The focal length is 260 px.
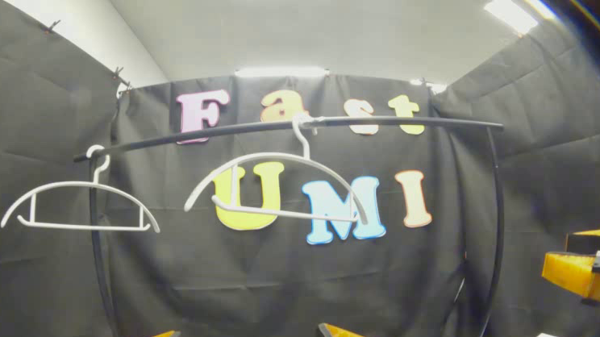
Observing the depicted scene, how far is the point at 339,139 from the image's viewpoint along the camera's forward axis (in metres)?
1.088

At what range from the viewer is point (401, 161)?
1051 millimetres

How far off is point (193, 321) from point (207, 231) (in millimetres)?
415

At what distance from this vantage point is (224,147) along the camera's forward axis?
1.032m

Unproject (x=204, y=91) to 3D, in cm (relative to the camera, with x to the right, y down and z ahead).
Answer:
(-43.5, -43.6, 113.3)

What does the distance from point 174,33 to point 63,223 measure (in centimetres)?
229.0

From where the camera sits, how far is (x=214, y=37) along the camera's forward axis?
220.2 cm

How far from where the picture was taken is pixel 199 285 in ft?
2.657

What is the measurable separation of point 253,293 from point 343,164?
66.2cm

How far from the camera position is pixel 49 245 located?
548 mm

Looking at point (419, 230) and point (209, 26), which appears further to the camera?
point (209, 26)

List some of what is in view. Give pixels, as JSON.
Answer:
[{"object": "rail", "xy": [295, 126]}]

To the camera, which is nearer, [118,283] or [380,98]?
[118,283]

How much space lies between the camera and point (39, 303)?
1.295 ft

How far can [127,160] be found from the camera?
94.6cm

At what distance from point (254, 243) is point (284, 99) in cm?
72.0

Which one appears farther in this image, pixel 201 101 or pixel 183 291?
pixel 201 101

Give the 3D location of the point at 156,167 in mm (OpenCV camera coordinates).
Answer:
(-607, -22, 977)
